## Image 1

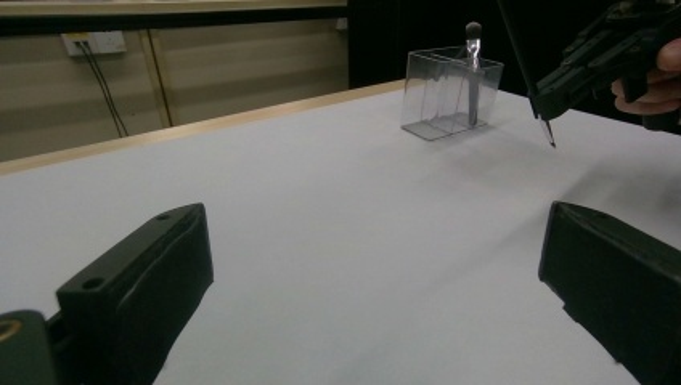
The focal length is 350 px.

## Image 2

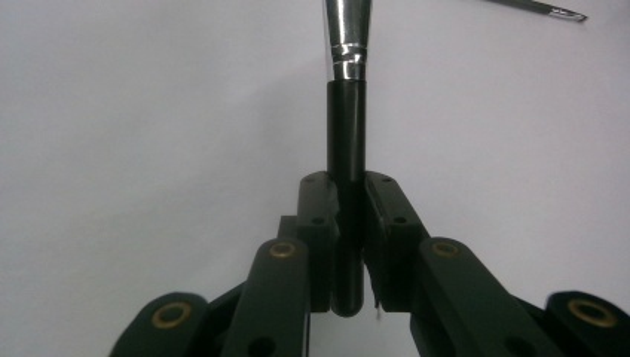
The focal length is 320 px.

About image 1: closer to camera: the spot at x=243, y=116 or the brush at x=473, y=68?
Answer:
brush at x=473, y=68
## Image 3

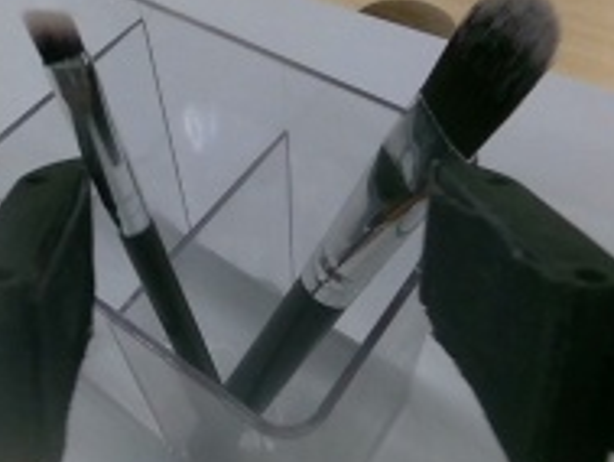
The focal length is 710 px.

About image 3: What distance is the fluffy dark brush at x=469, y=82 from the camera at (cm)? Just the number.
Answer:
11.7
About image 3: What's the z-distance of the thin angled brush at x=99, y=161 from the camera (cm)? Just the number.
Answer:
9.2
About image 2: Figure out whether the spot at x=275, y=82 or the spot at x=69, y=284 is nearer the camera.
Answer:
spot at x=69, y=284
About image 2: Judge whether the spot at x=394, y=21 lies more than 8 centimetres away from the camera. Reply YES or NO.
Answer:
YES.
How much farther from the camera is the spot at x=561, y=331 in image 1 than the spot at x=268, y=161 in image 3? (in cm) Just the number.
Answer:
4.1
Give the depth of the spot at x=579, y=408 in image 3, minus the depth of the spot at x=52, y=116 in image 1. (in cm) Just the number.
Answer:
-109.7
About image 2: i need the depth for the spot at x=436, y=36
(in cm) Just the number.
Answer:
19.7
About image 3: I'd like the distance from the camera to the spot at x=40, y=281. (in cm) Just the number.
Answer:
6.9
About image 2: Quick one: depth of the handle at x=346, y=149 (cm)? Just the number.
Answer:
8.5
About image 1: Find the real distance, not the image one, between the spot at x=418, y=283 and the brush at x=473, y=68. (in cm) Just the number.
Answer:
30.3
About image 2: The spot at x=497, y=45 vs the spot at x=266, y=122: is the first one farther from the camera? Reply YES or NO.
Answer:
YES.
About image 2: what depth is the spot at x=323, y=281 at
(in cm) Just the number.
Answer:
7.2
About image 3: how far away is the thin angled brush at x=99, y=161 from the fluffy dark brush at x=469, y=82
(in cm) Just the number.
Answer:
6.1
